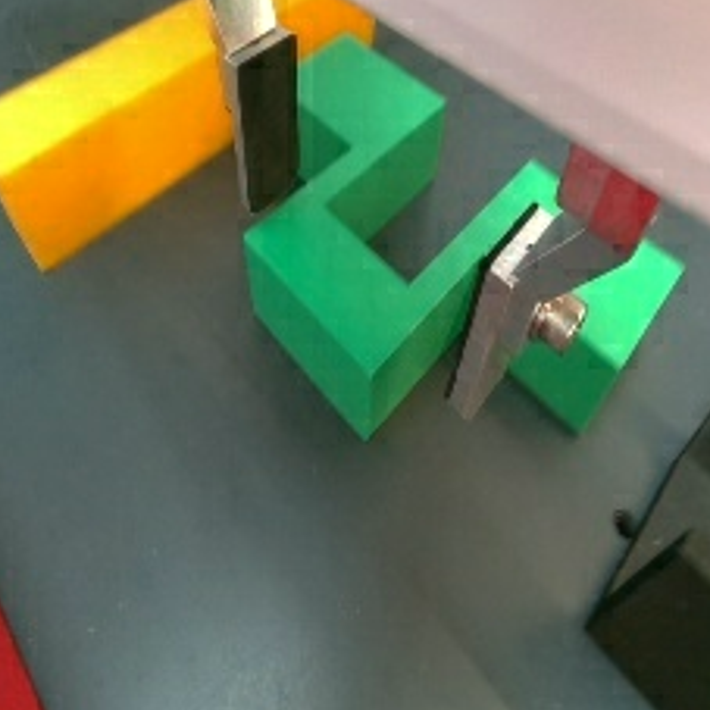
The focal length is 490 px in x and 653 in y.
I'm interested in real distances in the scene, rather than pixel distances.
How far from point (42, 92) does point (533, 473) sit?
21.6cm

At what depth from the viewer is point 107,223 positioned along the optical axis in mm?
208

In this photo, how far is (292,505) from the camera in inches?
6.10

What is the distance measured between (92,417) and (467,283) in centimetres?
13.5

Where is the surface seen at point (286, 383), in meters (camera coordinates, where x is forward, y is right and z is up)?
(0.176, -0.025, -0.008)

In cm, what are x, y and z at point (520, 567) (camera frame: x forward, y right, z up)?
(14.9, 5.0, -4.8)

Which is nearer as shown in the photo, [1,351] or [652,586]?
[652,586]

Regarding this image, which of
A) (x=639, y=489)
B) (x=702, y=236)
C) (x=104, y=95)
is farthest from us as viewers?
(x=702, y=236)

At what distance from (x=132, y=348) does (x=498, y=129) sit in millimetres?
191

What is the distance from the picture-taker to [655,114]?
0.190 feet

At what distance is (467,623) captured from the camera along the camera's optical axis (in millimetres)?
141

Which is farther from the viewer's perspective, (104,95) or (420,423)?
(104,95)

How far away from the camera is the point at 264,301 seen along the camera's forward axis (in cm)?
17.8

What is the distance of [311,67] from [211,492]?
5.71 inches

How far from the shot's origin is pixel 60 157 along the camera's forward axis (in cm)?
18.0

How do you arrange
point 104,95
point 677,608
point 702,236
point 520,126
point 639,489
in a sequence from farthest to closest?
point 520,126 → point 702,236 → point 104,95 → point 639,489 → point 677,608

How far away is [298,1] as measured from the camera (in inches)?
9.14

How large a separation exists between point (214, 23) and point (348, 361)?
8.6 centimetres

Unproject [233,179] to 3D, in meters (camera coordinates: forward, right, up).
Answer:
(0.227, -0.057, 0.061)

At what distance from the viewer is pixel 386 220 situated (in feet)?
0.71

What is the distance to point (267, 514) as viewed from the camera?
15.3 cm

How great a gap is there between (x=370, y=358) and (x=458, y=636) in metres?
0.07

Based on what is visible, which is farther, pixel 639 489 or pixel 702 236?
pixel 702 236
